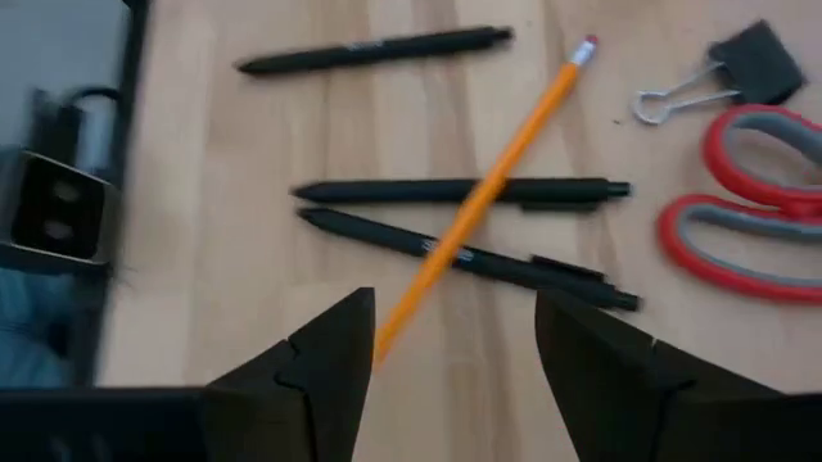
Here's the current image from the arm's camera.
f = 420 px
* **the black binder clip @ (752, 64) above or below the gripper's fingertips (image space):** above
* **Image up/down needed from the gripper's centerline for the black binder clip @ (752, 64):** up
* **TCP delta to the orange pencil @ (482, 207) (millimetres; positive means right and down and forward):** [17, -7, 63]
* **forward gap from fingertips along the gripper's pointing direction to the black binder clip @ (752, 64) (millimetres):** 83
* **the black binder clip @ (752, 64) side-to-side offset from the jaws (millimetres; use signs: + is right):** 126
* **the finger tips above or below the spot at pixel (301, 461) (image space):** above
